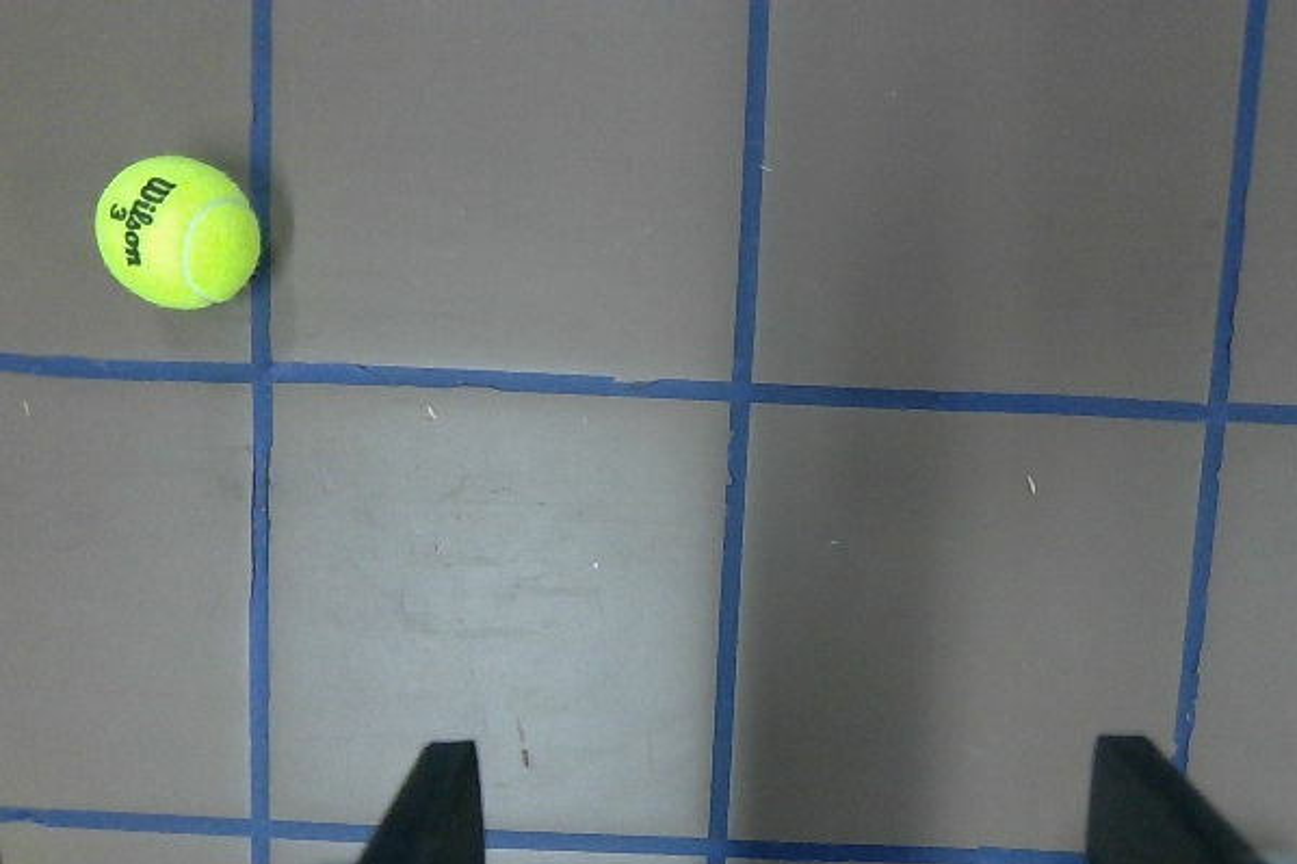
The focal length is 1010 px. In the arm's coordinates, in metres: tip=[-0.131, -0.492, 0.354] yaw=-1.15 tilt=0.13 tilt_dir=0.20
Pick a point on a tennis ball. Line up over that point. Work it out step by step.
Tennis ball: at (176, 221)
Going straight down, the gripper lands at: (731, 535)
Error right in the picture ≈ -0.241 m
Error up in the picture ≈ 0.147 m
Picture right, in the arm's axes = (cos(yaw), sin(yaw)) = (cos(-1.15), sin(-1.15)) = (0.408, -0.913)
Picture up, in the arm's axes = (-sin(yaw), cos(yaw)) = (0.913, 0.408)
Move = error right × picture right + error up × picture up = -0.241 × (0.408, -0.913) + 0.147 × (0.913, 0.408) = (0.036, 0.280) m
Target = tip + move = (-0.131, -0.492) + (0.036, 0.280) = (-0.095, -0.212) m
Length of the move = √(0.036² + 0.280²) = 0.282 m
Lined up to begin with (within 0.02 m)? 0.282 ≥ 0.02, so no
